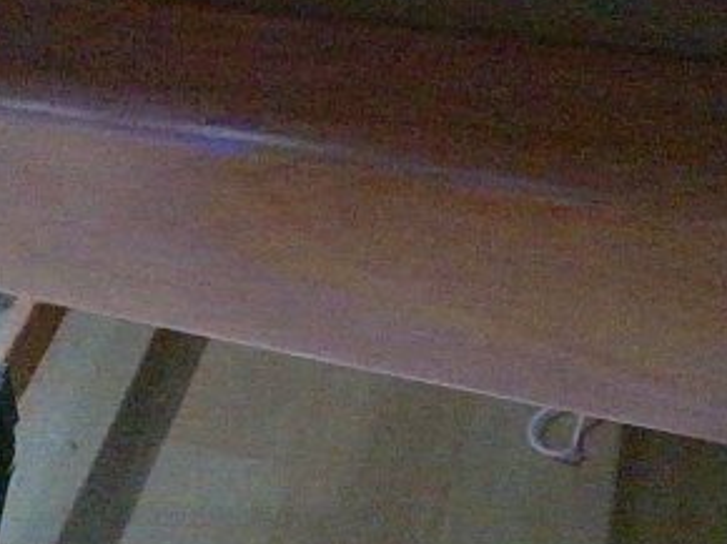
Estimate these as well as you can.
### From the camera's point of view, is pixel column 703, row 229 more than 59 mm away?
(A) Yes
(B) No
(A)

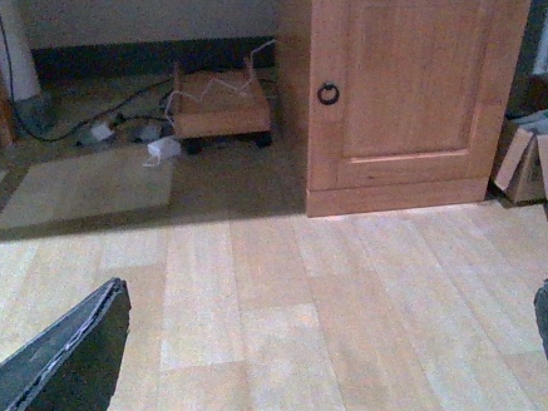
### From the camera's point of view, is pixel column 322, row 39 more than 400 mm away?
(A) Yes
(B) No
(A)

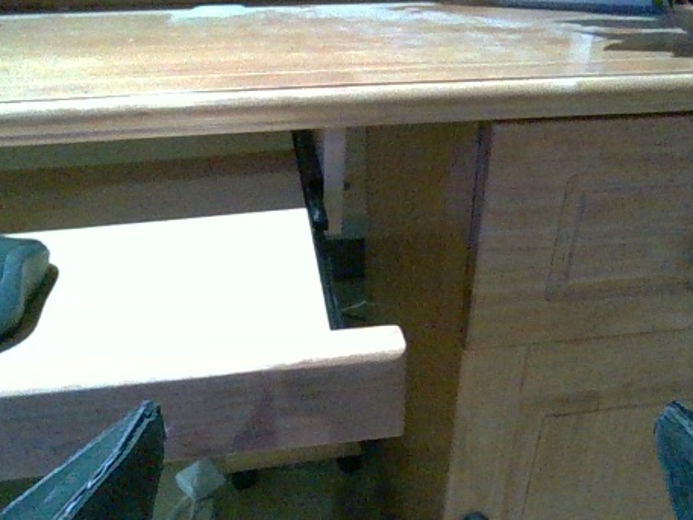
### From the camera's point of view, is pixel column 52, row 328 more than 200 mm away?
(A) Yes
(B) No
(A)

